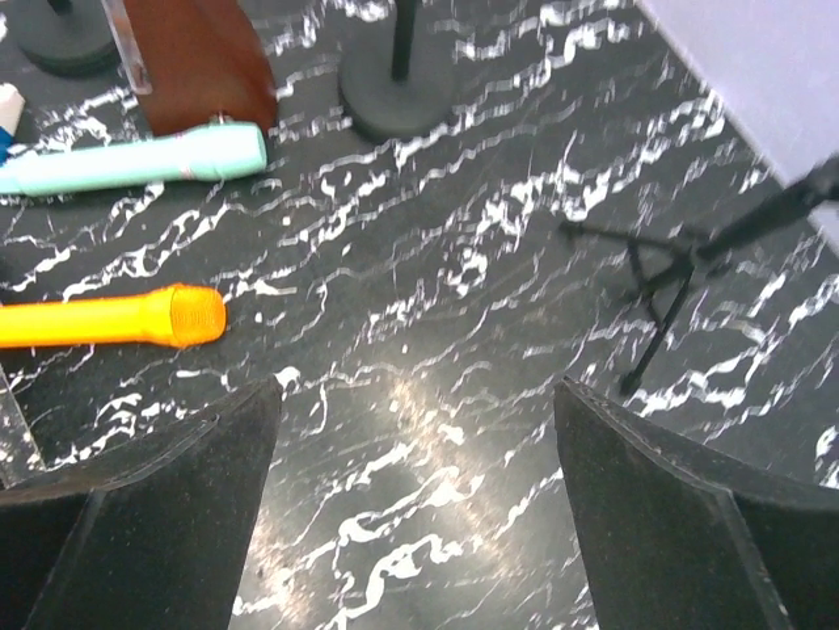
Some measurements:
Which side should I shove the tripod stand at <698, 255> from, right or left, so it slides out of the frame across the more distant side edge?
right

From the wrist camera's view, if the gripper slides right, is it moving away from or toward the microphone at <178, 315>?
away from

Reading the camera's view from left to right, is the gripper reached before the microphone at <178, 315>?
no

